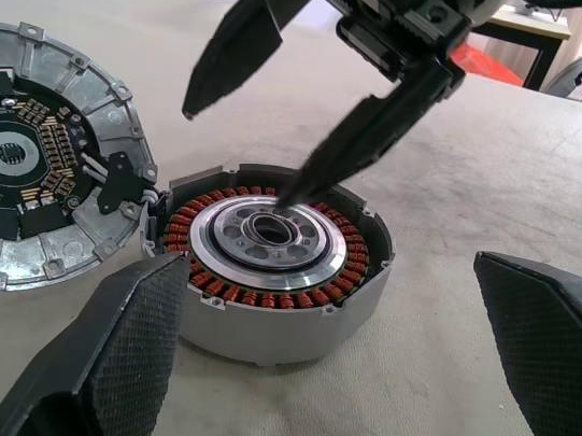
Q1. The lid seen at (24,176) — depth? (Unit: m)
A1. 0.116m

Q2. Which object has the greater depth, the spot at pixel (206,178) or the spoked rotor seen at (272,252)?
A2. the spot at pixel (206,178)

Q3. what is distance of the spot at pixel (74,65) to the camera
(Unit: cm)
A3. 12.1cm

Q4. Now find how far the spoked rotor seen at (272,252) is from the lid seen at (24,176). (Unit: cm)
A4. 7.3cm

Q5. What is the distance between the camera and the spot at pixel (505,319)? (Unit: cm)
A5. 8.4cm

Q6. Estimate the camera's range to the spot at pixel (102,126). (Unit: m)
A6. 0.126m

